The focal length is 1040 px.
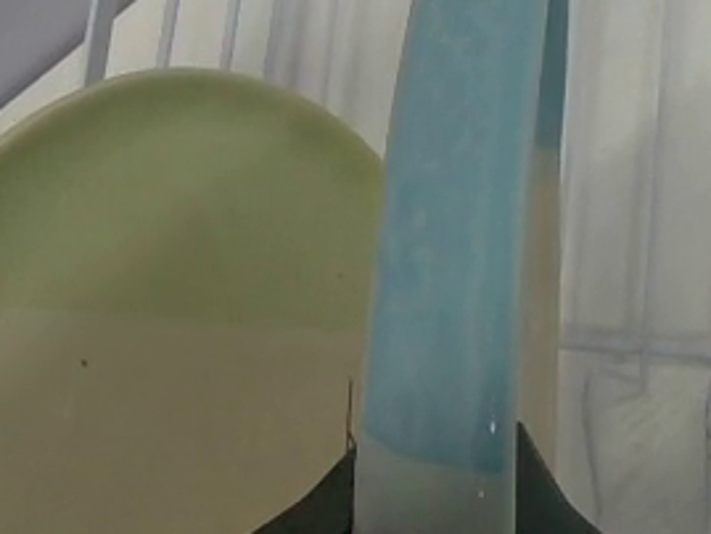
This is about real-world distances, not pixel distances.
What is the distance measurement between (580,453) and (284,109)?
160mm

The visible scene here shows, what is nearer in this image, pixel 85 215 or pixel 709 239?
pixel 85 215

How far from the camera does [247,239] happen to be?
0.889 feet

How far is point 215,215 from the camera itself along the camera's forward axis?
0.262 m

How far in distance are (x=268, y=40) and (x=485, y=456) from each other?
33.6 centimetres

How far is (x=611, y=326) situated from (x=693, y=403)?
3.9 centimetres

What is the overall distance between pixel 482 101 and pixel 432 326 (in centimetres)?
2.4

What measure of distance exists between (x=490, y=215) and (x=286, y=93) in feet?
0.595

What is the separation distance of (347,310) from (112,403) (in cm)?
8.4

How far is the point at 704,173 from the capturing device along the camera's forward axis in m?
0.357

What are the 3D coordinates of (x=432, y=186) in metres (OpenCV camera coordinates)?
(0.007, -0.007, 0.098)

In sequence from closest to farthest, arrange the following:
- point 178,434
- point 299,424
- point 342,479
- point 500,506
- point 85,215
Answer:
point 500,506 < point 342,479 < point 85,215 < point 178,434 < point 299,424

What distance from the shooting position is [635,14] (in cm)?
37.4

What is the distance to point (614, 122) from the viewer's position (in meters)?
0.368

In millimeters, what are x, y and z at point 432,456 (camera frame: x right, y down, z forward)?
(7, 16, 88)

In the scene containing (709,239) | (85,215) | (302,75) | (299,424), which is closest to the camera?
(85,215)

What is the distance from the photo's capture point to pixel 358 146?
0.969ft

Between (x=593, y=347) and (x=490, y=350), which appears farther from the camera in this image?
(x=593, y=347)

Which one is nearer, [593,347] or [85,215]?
[85,215]

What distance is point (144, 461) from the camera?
0.806ft

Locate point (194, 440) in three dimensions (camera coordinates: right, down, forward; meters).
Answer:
(-0.039, 0.043, 0.259)

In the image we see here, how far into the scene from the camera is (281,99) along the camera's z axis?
26.8 centimetres

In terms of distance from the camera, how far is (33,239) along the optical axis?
0.729 ft
